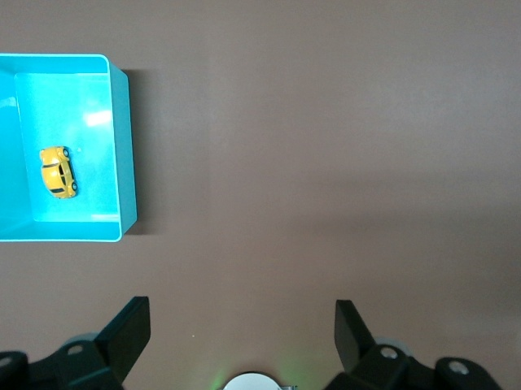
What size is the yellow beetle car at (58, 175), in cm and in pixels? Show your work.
True size ≈ 10.2 cm
Endpoints: (51, 147), (64, 197)
Apparent size = √((64 - 51)² + (197 - 147)²) = 52 px
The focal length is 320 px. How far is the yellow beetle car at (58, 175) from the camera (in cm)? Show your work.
Depth = focal length · true size / apparent size = 320 · 10.2 / 52 = 62.8 cm
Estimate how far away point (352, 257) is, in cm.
68.9
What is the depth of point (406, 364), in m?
0.100
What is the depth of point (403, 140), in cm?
64.5
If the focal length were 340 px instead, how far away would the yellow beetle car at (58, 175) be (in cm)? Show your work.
Depth = focal length · true size / apparent size = 340 · 10.2 / 52 = 66.7 cm
